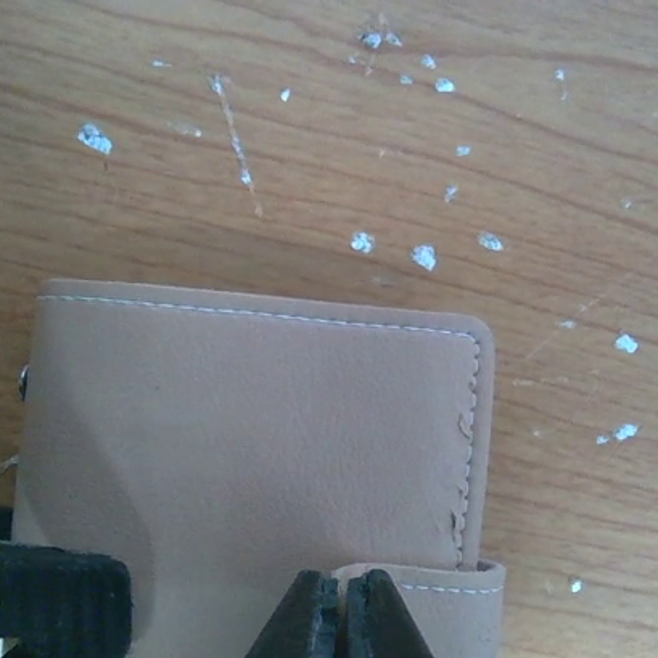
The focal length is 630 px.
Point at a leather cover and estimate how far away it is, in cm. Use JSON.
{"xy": [222, 441], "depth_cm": 10.0}
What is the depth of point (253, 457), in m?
0.101
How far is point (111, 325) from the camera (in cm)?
9.9
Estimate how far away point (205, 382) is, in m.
0.099
